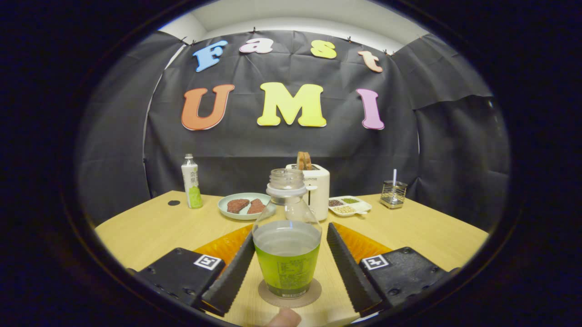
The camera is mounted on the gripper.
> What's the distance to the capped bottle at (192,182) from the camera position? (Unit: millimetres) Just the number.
415
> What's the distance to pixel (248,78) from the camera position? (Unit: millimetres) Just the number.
648
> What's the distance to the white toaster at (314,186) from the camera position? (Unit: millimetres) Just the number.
377
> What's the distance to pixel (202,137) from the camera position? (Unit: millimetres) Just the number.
623
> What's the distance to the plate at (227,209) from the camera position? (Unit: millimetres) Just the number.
422
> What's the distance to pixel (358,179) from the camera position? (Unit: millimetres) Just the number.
753
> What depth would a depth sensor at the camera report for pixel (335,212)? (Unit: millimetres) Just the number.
454
